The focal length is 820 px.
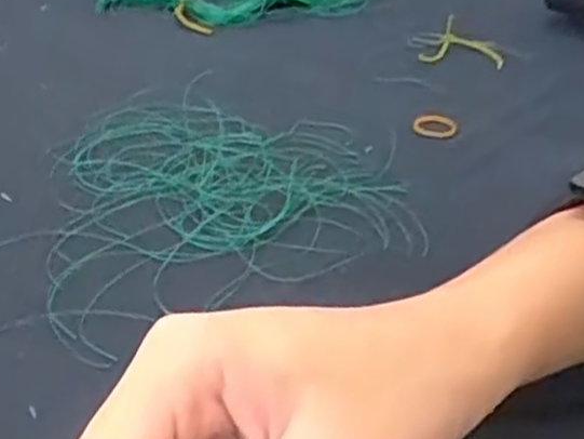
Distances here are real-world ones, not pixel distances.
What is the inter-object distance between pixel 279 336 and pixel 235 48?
30.2 cm

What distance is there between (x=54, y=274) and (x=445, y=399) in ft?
0.53

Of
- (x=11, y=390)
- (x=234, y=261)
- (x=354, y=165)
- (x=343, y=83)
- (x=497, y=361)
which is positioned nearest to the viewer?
(x=497, y=361)

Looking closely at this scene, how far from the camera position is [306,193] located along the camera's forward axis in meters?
0.34

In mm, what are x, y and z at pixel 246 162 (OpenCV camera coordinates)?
(-21, -25, 367)

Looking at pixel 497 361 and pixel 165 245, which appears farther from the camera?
pixel 165 245

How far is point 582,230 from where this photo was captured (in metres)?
0.25

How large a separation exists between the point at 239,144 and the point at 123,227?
8.0 centimetres

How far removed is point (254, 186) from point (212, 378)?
0.563 feet

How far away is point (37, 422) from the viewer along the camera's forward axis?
0.779 feet

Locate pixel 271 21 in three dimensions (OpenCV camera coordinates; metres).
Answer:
(-0.013, -0.121, 0.503)

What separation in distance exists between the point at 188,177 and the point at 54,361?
119 millimetres

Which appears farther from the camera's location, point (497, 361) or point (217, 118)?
point (217, 118)

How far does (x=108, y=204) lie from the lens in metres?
0.33

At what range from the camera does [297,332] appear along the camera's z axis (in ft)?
0.63

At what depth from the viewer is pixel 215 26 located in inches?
19.25

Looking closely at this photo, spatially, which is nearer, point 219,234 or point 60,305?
point 60,305

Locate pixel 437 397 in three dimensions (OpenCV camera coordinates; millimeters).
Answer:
(32, 40, 189)

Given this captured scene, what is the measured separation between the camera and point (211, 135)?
383 mm

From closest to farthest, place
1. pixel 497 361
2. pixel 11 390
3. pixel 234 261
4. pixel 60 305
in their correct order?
1. pixel 497 361
2. pixel 11 390
3. pixel 60 305
4. pixel 234 261

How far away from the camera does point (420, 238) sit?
331 mm

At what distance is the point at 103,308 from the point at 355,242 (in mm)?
103

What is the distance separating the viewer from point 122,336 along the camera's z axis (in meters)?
0.27
